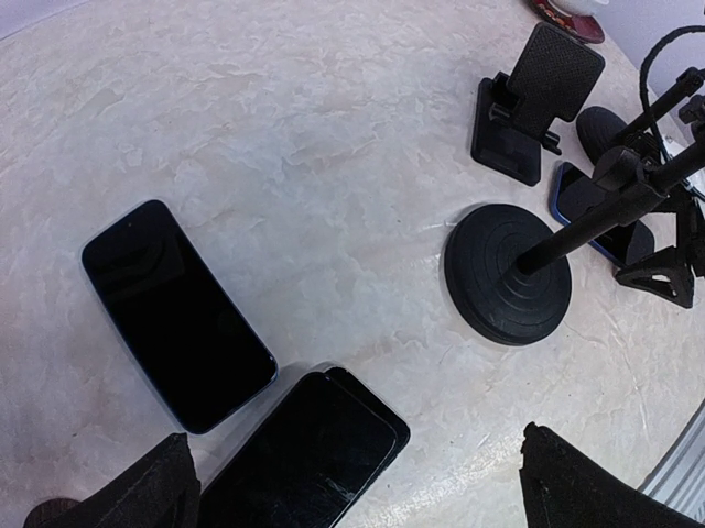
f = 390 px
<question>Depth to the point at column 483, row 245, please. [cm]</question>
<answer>Its depth is about 27.4 centimetres.</answer>
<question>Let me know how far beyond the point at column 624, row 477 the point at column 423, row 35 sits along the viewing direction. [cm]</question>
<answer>12.1 centimetres farther.</answer>
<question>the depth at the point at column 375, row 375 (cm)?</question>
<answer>Roughly 24.2 centimetres from the viewpoint.</answer>
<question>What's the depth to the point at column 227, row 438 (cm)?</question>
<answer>21.0 centimetres or so.</answer>
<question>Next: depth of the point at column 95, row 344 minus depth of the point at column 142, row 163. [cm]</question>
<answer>Depth difference is -4.7 centimetres.</answer>
